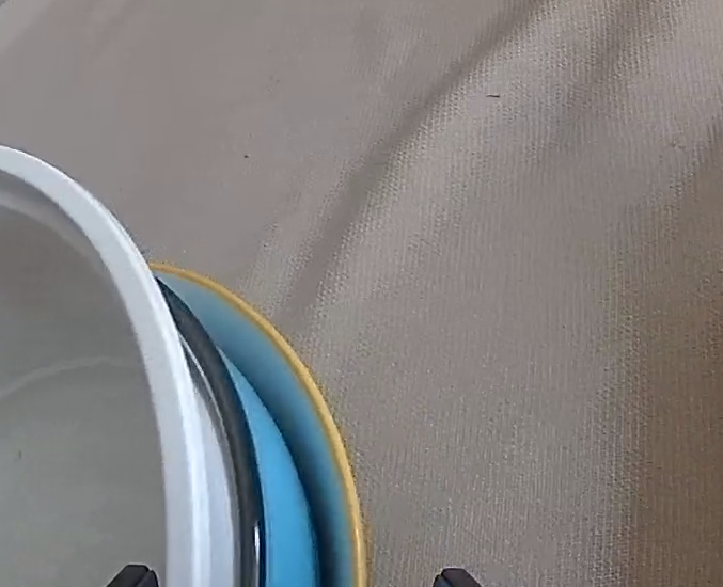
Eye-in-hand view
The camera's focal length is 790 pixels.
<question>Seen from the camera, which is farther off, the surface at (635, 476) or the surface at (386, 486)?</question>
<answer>The surface at (386, 486).</answer>
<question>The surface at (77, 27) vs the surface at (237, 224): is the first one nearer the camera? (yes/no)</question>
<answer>No.</answer>
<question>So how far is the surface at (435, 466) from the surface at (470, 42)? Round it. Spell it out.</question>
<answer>Fifteen centimetres.</answer>
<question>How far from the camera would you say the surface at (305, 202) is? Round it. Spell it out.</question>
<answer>Twenty-five centimetres.</answer>
